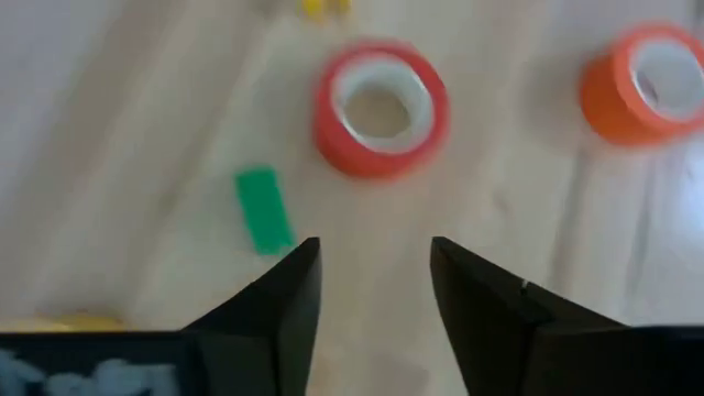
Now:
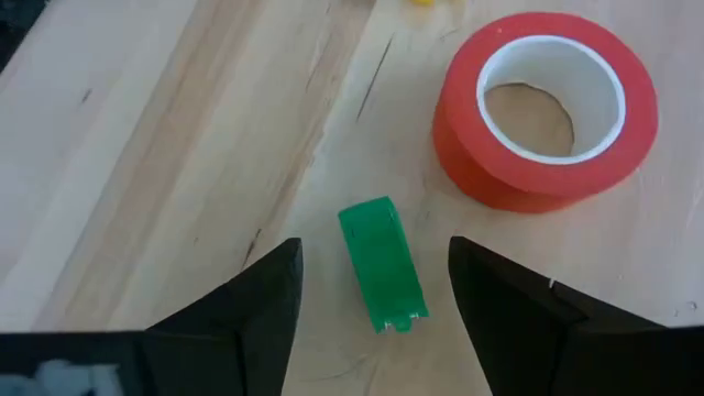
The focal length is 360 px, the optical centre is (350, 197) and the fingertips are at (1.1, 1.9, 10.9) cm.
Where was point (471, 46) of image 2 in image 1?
[336, 69]
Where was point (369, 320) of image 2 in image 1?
[252, 243]
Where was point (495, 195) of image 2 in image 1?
[349, 168]
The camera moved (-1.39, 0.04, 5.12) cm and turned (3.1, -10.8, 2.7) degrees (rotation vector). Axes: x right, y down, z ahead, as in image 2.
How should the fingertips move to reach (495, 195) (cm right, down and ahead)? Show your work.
Same point in image 1: (349, 168)
Lens distortion: small
Without the rotation = (349, 168) rotated by (-3.1, 10.8, -2.7) degrees = (417, 186)
Disparity in x = 417 - 495 = -78 px
Pixels from centre = 417 - 350 = 67 px
Depth = (focal length · move right - pixels from centre · move ahead) / disparity = (360 · (-1.39) - 67 · 5.12) / (-78) = (-500.4 - 343.04) / (-78) = -843.44 / (-78) = 10.8 cm
Right of the camera = (x - centre x) · depth / focal length = (495 - 350) · 10.8 / 360 = 4.3 cm
Down from the camera = (y - centre y) · depth / focal length = (195 - 197) · 10.8 / 360 = -0.1 cm
Offset = (right, down, depth) - fingertips = (4.3, -0.1, 10.8) - (1.1, 1.9, 10.9) = (3.2, -2.0, -0.1) cm
Would the fingertips close on that exact spot? no
